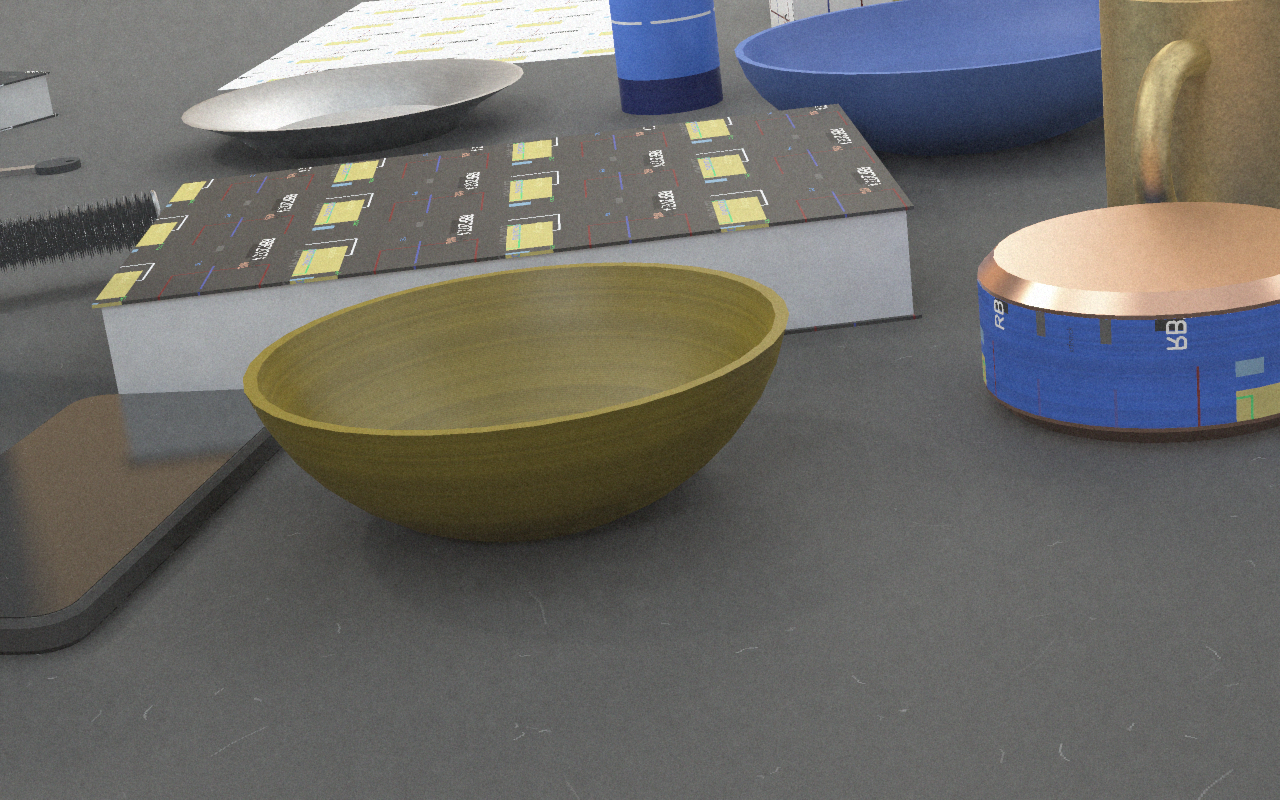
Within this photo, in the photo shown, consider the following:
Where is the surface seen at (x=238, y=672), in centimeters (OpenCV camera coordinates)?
(-7.8, 5.3, 40.1)

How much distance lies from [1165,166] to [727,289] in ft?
0.41

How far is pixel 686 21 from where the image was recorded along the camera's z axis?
0.87 metres

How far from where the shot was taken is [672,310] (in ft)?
1.65

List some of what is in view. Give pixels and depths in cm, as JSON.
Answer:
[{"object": "mug", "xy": [1211, 103], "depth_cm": 55.0}]

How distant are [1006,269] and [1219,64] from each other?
0.11m

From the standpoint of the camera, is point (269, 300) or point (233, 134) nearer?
point (269, 300)

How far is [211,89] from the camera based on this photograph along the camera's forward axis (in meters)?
1.08

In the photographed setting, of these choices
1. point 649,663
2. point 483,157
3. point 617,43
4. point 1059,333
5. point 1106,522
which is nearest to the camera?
point 649,663

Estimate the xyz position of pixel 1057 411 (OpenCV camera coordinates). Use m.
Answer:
(0.094, 0.003, 0.466)

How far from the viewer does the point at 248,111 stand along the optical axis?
3.076 feet

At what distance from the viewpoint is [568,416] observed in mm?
407

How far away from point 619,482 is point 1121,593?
0.10 meters

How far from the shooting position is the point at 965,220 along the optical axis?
0.66 meters

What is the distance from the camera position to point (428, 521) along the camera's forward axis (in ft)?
1.41

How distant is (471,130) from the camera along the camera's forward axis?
897mm

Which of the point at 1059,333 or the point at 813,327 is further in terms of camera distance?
the point at 813,327

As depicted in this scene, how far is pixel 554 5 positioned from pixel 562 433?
86.8 cm
